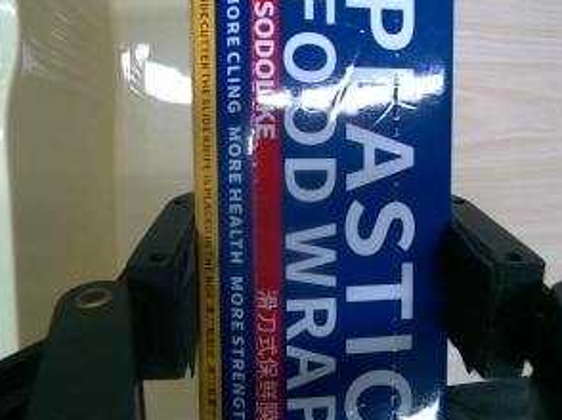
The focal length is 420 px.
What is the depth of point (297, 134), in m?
0.083
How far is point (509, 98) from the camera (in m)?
0.359
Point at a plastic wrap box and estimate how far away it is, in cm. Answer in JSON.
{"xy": [337, 157], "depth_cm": 8.4}
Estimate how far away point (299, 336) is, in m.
0.084
